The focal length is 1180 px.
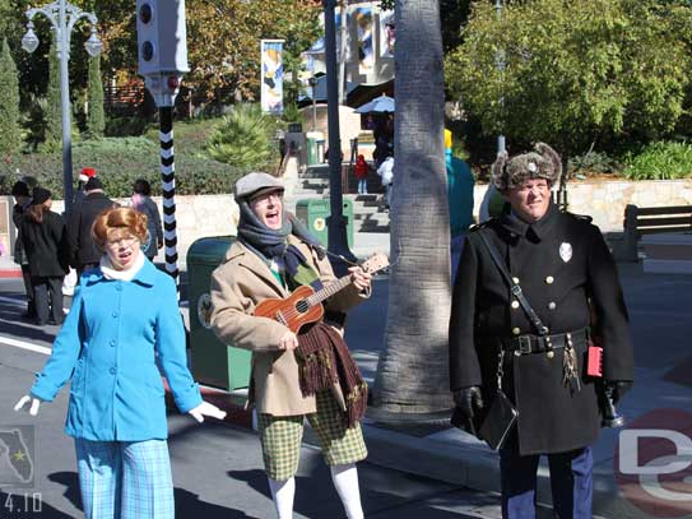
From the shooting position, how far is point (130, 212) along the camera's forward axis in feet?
17.3

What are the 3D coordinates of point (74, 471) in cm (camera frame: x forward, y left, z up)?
(778, 179, -139)

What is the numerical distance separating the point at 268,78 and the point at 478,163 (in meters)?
6.64

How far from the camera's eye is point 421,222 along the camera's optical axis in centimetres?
845

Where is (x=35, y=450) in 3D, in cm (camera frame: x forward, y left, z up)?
(828, 218, -134)

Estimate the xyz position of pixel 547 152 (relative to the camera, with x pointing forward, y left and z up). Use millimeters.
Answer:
(5201, -888, 472)

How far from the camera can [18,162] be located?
29694 millimetres

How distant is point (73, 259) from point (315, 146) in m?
24.8

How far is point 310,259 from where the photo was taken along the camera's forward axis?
5.97m

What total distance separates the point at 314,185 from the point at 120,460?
28.5 meters

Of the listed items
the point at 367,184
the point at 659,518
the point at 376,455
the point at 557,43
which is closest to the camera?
the point at 659,518

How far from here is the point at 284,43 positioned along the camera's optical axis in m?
46.3

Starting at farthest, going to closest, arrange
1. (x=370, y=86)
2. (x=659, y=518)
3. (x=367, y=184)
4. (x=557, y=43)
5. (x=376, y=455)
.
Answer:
(x=370, y=86) → (x=367, y=184) → (x=557, y=43) → (x=376, y=455) → (x=659, y=518)

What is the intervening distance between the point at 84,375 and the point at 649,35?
70.2ft

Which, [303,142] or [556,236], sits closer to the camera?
[556,236]

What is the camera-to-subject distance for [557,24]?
24.3m

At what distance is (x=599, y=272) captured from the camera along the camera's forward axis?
516 centimetres

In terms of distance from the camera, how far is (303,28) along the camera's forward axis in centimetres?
4575

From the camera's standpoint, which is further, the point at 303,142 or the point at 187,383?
the point at 303,142

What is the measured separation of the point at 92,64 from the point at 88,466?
39161 millimetres

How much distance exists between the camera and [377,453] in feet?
25.9

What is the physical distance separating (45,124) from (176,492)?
128 ft

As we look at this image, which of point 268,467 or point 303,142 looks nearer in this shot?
point 268,467
